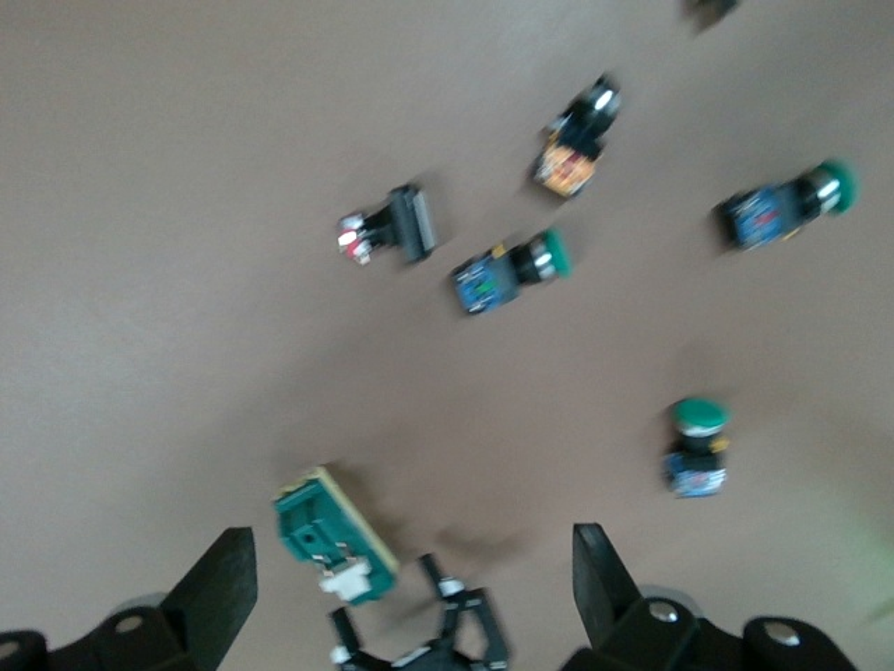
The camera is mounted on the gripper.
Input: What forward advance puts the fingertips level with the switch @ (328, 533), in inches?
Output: Roughly 9.6 in.
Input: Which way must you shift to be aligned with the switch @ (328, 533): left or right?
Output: Left.
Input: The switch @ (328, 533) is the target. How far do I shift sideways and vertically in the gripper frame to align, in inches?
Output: Left: 3.2 in, down: 4.8 in.
